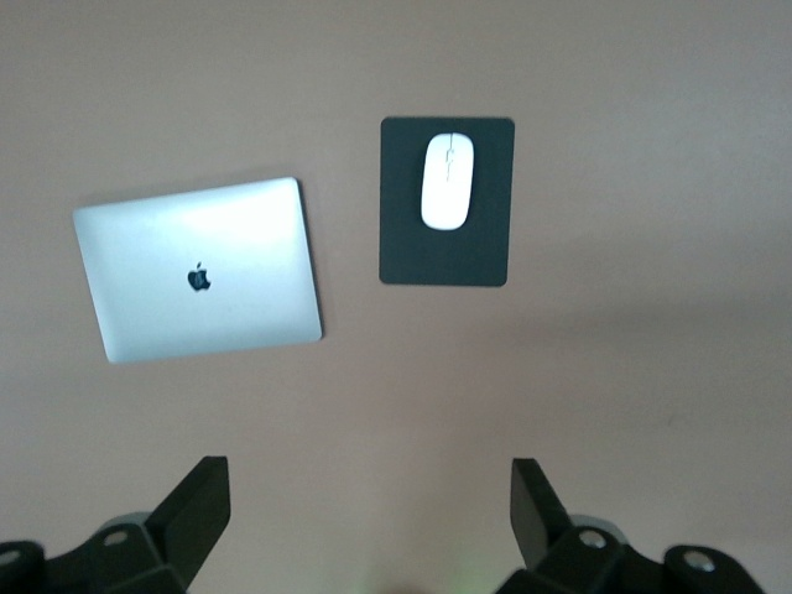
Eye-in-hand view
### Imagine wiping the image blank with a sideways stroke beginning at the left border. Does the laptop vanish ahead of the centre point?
Yes.

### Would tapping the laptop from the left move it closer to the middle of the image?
Yes.

